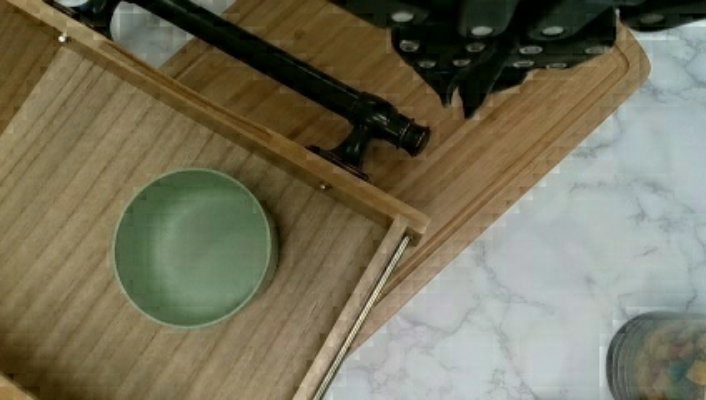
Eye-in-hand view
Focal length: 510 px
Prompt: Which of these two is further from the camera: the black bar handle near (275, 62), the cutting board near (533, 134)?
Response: cutting board

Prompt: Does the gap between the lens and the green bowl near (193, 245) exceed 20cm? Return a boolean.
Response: True

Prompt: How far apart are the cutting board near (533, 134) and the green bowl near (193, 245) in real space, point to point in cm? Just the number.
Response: 29.4

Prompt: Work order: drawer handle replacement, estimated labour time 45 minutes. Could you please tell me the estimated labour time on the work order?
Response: The estimated labour time is 45 minutes.

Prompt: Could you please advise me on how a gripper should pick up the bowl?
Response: Please grip it gently by its rim and lift it straight up.

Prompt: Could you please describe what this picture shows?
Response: A round green bowl sits inside an open wooden drawer with a black bar handle, above a wooden board on a white marbled surface, with a black gripper at the top and part of a round container at the lower right.

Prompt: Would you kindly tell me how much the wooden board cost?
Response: Sorry, the photo can't tell me that.

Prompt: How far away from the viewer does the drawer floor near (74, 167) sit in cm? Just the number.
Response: 44.4

